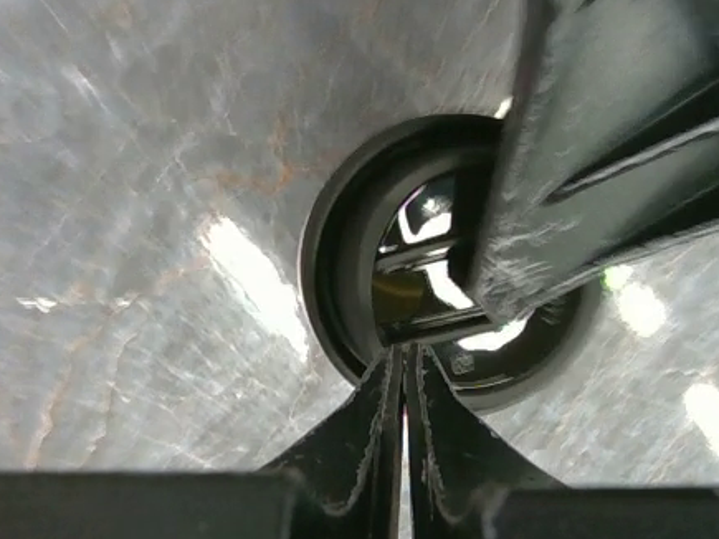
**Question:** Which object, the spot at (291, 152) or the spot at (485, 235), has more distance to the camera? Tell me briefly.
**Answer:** I think the spot at (291, 152).

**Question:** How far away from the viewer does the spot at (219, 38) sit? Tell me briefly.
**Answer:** Its depth is about 253 millimeters.

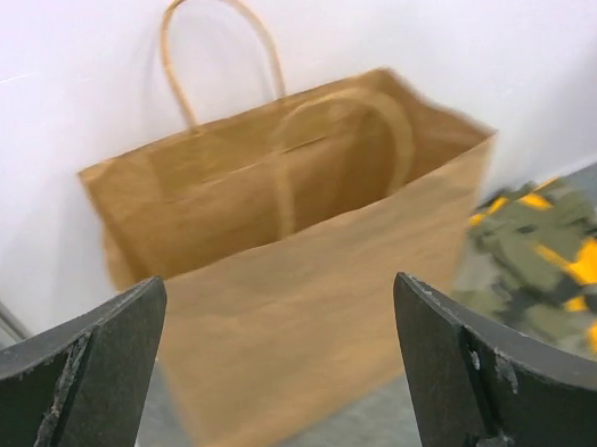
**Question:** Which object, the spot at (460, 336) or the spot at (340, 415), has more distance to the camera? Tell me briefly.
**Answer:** I think the spot at (340, 415).

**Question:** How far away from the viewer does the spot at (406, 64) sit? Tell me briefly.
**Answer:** Its depth is about 444 millimeters.

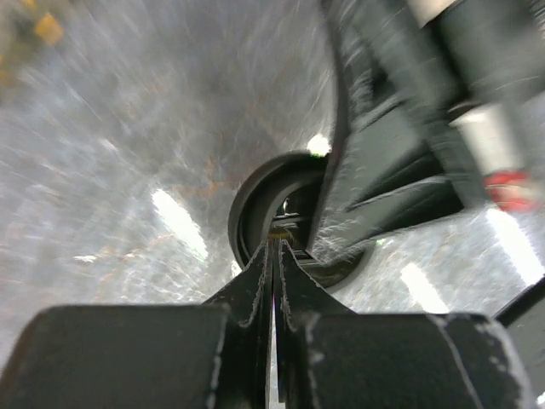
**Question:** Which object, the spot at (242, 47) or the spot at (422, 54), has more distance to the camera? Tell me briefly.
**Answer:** I think the spot at (242, 47).

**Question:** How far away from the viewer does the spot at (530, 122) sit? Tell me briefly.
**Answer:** Its depth is about 106 millimeters.

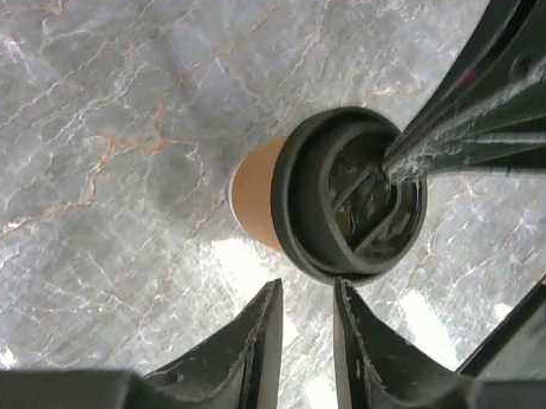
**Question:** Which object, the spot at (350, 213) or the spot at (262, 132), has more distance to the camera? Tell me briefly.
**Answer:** I think the spot at (262, 132).

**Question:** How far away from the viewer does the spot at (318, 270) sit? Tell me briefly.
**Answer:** Its depth is about 209 millimeters.

